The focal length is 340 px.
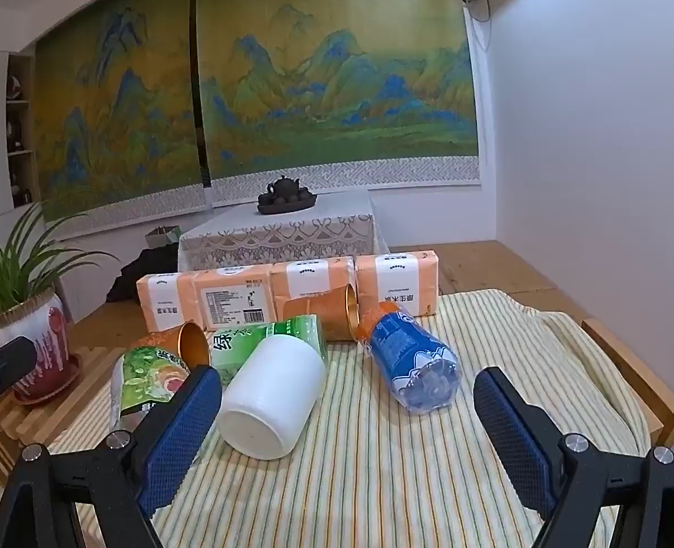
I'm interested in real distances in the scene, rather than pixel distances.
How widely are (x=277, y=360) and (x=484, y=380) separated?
0.711ft

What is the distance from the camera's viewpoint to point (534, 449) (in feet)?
0.211

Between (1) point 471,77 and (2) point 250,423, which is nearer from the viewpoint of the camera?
(2) point 250,423

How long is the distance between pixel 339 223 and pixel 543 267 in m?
0.907

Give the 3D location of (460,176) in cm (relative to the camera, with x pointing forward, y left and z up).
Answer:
(173.4, -67.3, 53.2)

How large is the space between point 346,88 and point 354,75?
0.085 metres

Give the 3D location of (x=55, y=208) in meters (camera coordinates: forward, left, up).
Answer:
(1.885, 2.106, 0.480)

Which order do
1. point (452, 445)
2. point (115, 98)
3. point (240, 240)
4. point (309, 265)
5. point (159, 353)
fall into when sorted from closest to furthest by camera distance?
1. point (452, 445)
2. point (159, 353)
3. point (309, 265)
4. point (240, 240)
5. point (115, 98)

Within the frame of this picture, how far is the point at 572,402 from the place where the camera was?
0.859ft

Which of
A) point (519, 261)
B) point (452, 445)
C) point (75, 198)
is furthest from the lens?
point (75, 198)

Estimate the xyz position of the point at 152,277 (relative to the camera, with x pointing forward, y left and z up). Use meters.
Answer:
(0.488, 0.292, -0.006)

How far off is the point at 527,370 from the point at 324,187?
161.3 centimetres

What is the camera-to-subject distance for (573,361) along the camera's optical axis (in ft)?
1.128

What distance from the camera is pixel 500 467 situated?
0.219 metres

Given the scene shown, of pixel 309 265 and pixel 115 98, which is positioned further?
pixel 115 98

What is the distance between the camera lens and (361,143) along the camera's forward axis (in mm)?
1714

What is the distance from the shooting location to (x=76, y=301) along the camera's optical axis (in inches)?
84.61

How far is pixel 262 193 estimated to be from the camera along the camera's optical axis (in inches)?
72.17

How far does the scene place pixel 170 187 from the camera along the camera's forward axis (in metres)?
1.813

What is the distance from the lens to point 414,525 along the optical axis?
0.188 metres

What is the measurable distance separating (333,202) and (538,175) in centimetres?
91.0

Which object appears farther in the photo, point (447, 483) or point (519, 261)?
point (519, 261)

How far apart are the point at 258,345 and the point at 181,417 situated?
0.243m
